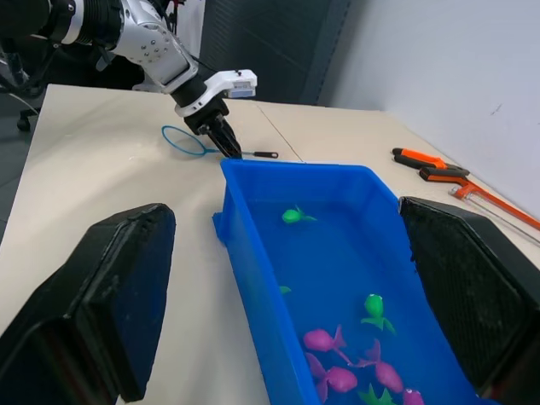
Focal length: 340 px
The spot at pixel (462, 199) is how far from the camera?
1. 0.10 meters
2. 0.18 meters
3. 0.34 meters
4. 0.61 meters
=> 4
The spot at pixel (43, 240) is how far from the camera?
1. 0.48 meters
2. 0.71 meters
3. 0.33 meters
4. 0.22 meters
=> 3
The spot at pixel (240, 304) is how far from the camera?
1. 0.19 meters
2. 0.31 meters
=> 2
